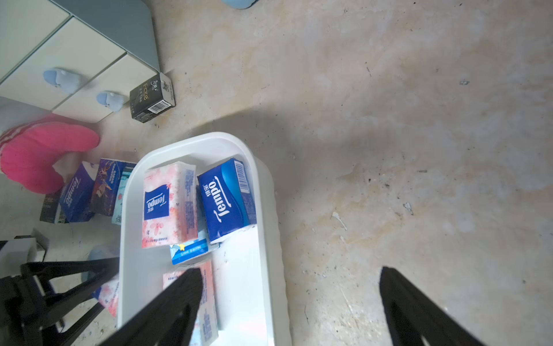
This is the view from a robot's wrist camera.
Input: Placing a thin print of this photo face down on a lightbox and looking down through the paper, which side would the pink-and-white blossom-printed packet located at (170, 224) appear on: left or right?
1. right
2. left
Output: 1
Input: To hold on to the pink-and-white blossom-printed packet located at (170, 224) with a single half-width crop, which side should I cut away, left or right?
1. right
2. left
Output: 1
